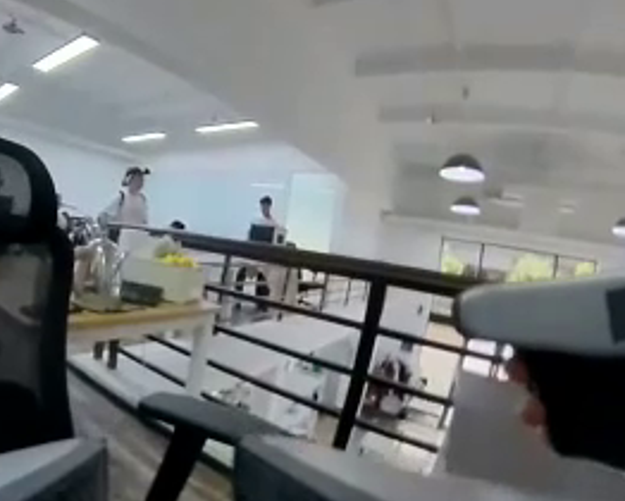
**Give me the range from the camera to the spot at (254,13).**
The camera is 2.93 m from the spot at (254,13).

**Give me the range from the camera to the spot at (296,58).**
The camera is 3.75 m from the spot at (296,58).

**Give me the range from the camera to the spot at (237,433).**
The camera is 0.51 m from the spot at (237,433).

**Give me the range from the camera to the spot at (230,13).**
The camera is 2.61 m from the spot at (230,13).

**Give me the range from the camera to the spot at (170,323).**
The camera is 1.11 m from the spot at (170,323).

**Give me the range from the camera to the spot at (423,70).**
The camera is 4.69 m from the spot at (423,70).

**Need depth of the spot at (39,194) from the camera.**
Roughly 0.46 m.

